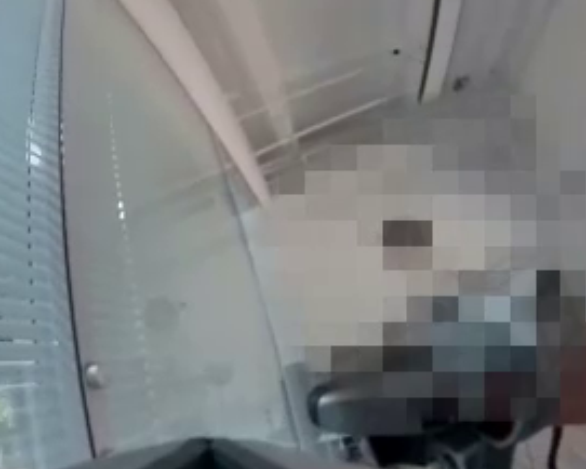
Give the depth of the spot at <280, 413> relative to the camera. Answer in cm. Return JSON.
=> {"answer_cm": 102.1}
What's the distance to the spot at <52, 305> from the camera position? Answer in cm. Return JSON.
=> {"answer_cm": 27.8}
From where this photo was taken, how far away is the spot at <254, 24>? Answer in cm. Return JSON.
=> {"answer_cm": 227.7}
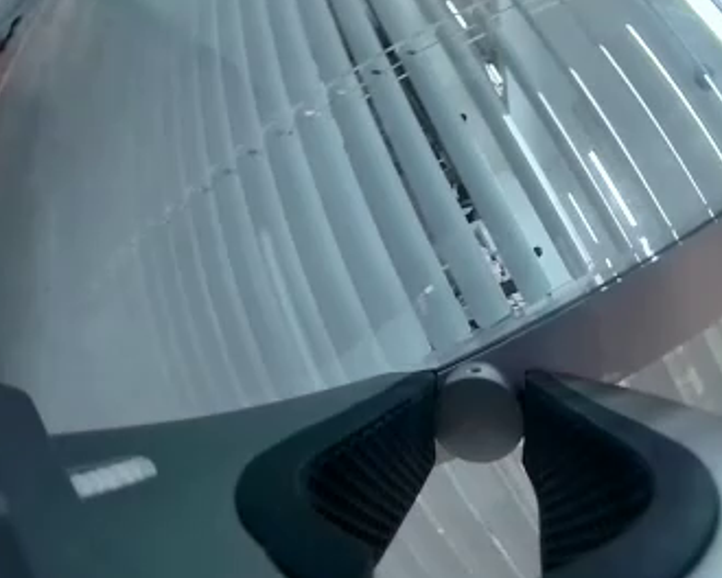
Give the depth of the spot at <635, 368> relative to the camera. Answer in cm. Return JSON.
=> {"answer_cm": 8.9}
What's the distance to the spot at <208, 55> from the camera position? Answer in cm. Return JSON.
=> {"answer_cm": 21.4}
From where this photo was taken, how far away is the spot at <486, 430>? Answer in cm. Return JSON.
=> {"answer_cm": 10.4}
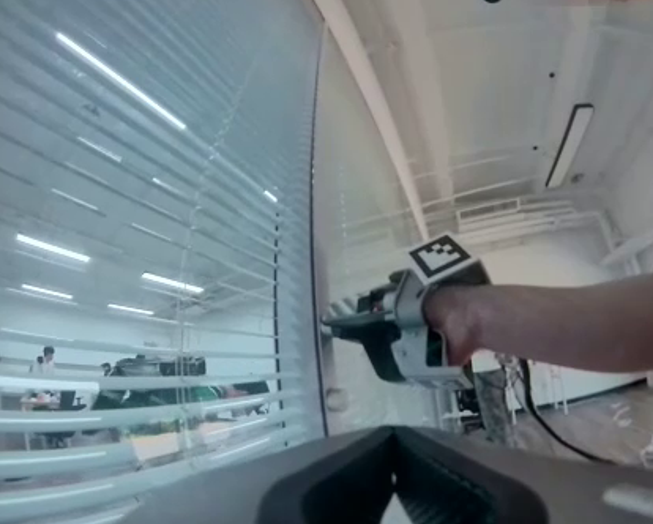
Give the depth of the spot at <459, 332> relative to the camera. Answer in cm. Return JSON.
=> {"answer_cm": 17.4}
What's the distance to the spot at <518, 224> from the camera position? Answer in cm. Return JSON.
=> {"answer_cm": 249.4}
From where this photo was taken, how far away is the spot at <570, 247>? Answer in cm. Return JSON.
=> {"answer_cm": 225.0}
